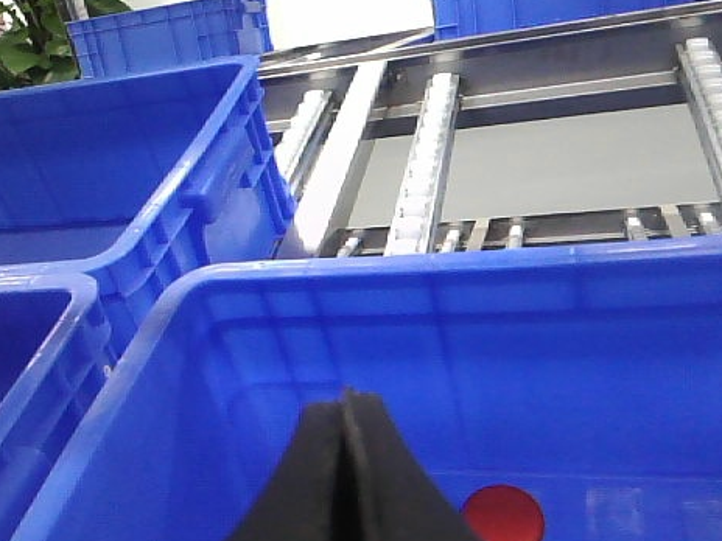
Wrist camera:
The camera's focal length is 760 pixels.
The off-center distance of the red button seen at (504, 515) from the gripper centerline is eight centimetres to the right.
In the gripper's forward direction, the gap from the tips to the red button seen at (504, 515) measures twenty centimetres.
